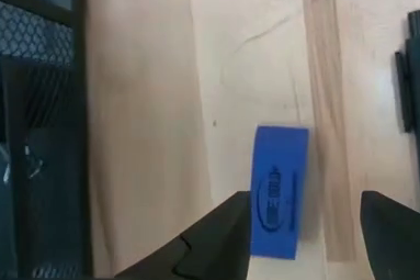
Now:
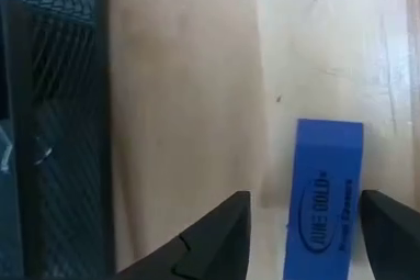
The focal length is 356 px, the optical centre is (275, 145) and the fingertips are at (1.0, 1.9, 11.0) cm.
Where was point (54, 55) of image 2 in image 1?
[41, 96]
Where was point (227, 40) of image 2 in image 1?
[175, 78]
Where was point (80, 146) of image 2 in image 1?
[63, 162]
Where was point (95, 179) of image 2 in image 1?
[75, 188]
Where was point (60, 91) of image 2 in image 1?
[46, 122]
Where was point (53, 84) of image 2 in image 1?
[40, 117]
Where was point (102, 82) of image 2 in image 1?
[81, 112]
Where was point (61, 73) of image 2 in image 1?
[47, 108]
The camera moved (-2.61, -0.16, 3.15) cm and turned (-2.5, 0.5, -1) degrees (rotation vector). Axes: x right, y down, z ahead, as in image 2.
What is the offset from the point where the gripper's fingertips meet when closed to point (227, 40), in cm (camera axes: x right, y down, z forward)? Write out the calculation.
In image 1: (175, 78)
Lens distortion: small
With the camera's turn undone = (175, 78) rotated by (2.5, -0.5, 1) degrees = (172, 60)
Parallax in x = 172 − 227 = -55 px
Pixels from centre = 172 − 275 = -103 px
Depth = (focal length × move right − pixels from centre × move ahead) ÷ parallax = (356 × (-2.61) − (-103) × 3.15) ÷ (-55) = (-929.16 − (-324.45)) ÷ (-55) = -604.71 ÷ (-55) = 11.0 cm
Right of the camera = (x − centre x) × depth ÷ focal length = (227 − 275) × 11.0 ÷ 356 = -1.5 cm
Down from the camera = (y − centre y) × depth ÷ focal length = (40 − 145) × 11.0 ÷ 356 = -3.2 cm
From the fingertips = (right, down, depth) − fingertips = (-1.5, -3.2, 11.0) − (1.0, 1.9, 11.0) = (-2.5, -5.1, 0.0) cm
Between the fingers? no
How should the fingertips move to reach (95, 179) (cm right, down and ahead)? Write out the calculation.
In image 1: (75, 188)
Lens distortion: small
With the camera's turn undone = (75, 188) rotated by (2.5, -0.5, 1) degrees = (71, 169)
Parallax in x = 71 − 95 = -24 px
Pixels from centre = 71 − 275 = -204 px
Depth = (focal length × move right − pixels from centre × move ahead) ÷ parallax = (356 × (-2.61) − (-204) × 3.15) ÷ (-24) = (-929.16 − (-642.6)) ÷ (-24) = -286.56 ÷ (-24) = 11.9 cm
Right of the camera = (x − centre x) × depth ÷ focal length = (95 − 275) × 11.9 ÷ 356 = -6.0 cm
Down from the camera = (y − centre y) × depth ÷ focal length = (179 − 145) × 11.9 ÷ 356 = 1.1 cm
From the fingertips = (right, down, depth) − fingertips = (-6.0, 1.1, 11.9) − (1.0, 1.9, 11.0) = (-7.0, -0.8, 0.9) cm
Between the fingers? no
